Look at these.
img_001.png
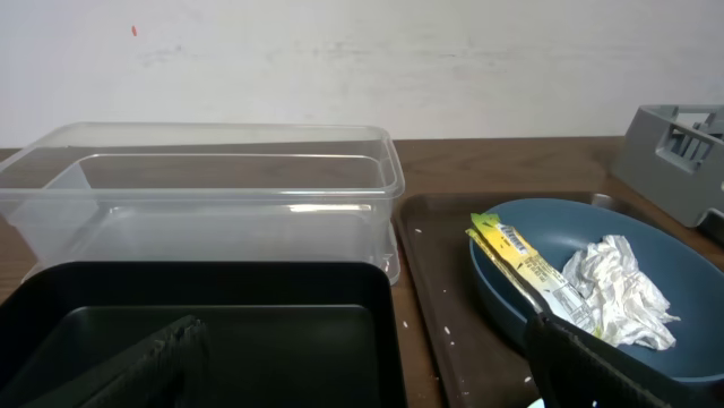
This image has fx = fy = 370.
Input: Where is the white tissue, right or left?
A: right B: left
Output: A: right
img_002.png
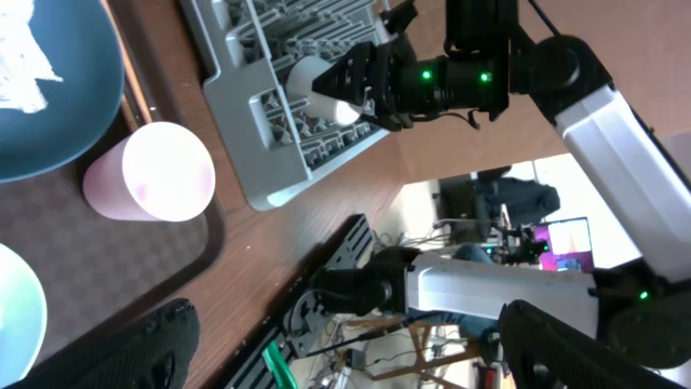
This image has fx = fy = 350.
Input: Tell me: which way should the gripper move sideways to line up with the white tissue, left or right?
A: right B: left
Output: B: left
